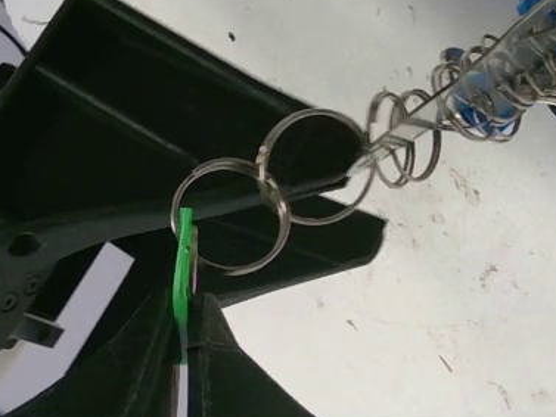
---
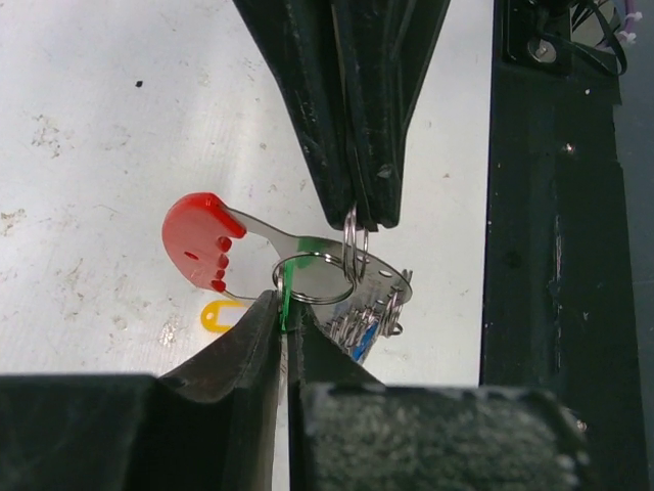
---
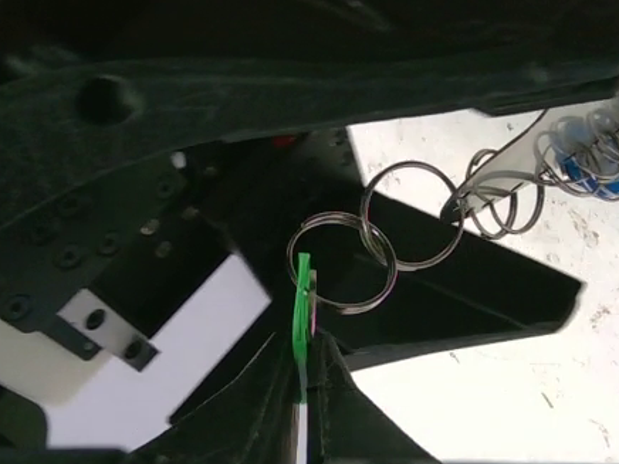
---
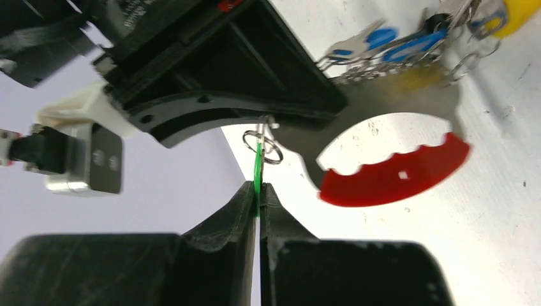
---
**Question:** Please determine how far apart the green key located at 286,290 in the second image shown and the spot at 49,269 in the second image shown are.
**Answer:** 22.5 cm

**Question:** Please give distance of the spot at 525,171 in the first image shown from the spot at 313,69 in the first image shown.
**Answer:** 14.2 cm

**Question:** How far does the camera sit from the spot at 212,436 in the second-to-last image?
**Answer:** 8.3 cm

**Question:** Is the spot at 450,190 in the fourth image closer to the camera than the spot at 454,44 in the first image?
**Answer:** yes

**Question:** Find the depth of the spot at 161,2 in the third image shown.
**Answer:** 9.7 cm

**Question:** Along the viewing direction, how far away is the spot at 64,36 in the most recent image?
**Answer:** 16.6 cm

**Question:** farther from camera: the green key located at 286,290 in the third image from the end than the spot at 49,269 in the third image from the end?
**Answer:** no

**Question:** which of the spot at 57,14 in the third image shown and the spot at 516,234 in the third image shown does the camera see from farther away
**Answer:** the spot at 516,234 in the third image shown

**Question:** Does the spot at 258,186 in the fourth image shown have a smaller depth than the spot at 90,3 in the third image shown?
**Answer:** no

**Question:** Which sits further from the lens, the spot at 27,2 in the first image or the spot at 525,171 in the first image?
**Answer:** the spot at 27,2 in the first image

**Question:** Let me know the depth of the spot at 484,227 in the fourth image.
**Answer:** 24.1 cm

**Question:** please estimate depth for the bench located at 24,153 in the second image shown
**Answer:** 30.6 cm

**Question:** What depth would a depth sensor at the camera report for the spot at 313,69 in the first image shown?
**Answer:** 38.8 cm

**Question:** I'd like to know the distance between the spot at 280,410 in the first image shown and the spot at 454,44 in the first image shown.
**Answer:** 25.5 cm

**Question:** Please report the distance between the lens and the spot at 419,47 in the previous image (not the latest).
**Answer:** 9.2 cm

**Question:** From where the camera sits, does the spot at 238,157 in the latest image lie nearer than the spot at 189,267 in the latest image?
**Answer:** no

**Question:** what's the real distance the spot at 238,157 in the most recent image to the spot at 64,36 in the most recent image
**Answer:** 56.6 cm

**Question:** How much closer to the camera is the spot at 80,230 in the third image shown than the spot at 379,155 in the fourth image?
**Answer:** 18.4 cm

